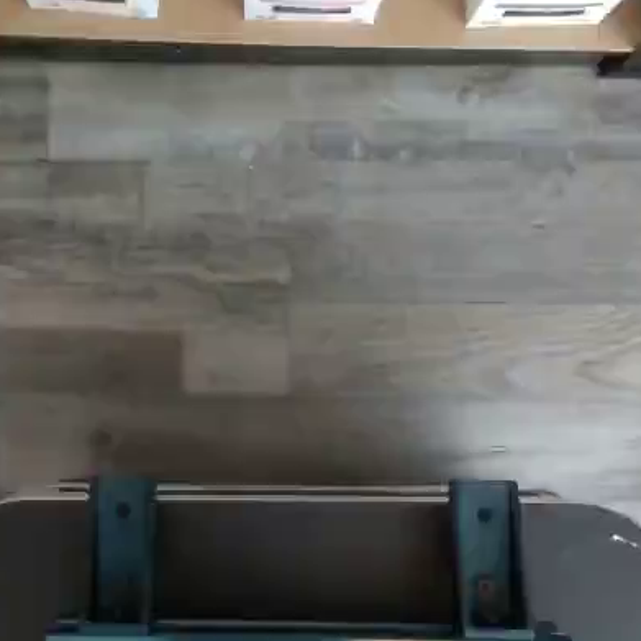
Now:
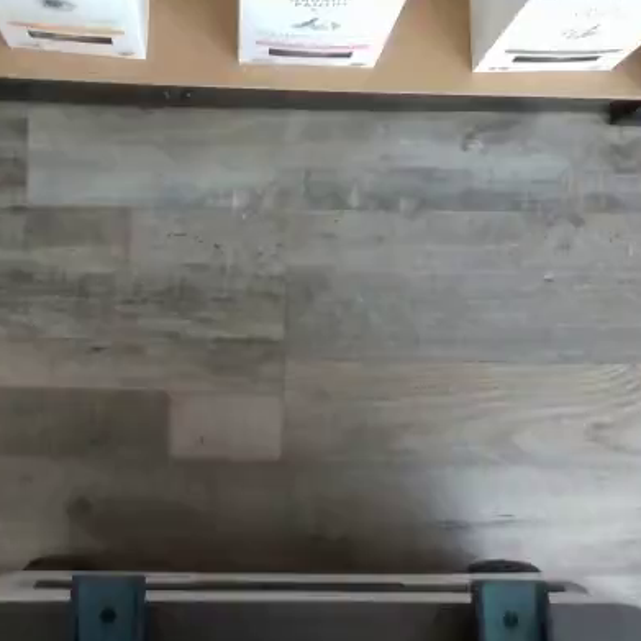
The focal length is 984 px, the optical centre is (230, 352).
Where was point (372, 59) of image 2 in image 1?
[370, 15]
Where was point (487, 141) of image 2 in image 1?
[483, 94]
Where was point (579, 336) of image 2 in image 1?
[569, 278]
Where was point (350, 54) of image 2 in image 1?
[348, 10]
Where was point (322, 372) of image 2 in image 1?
[325, 314]
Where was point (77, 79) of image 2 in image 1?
[94, 37]
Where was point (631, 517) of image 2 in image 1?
[618, 448]
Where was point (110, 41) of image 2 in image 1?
[123, 0]
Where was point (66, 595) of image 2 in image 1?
[86, 495]
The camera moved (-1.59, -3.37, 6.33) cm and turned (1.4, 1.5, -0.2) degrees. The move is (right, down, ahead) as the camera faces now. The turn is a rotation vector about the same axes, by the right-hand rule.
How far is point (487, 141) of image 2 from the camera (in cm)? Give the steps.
Match in image 1: (483, 94)
Lens distortion: small
With the camera's turn undone = (483, 94) rotated by (-1.4, -1.5, 0.2) degrees = (455, 122)
Parallax in x = 455 − 487 = -32 px
Pixels from centre = 455 − 230 = 225 px
Depth = (focal length × move right − pixels from centre × move ahead) ÷ parallax = (984 × (-1.59) − 225 × 6.33) ÷ (-32) = (-1564.56 − 1424.25) ÷ (-32) = -2988.81 ÷ (-32) = 93.4 cm
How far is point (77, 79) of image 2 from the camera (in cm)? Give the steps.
Match in image 1: (94, 37)
Lens distortion: small
With the camera's turn undone = (94, 37) rotated by (-1.4, -1.5, 0.2) degrees = (70, 62)
Parallax in y = 62 − 79 = -17 px
Pixels from centre = 62 − 352 = -290 px
Depth = (focal length × move down − pixels from centre × move ahead) ÷ parallax = (984 × (-3.37) − (-290) × 6.33) ÷ (-17) = (-3316.08 − (-1835.7)) ÷ (-17) = -1480.38 ÷ (-17) = 87.1 cm
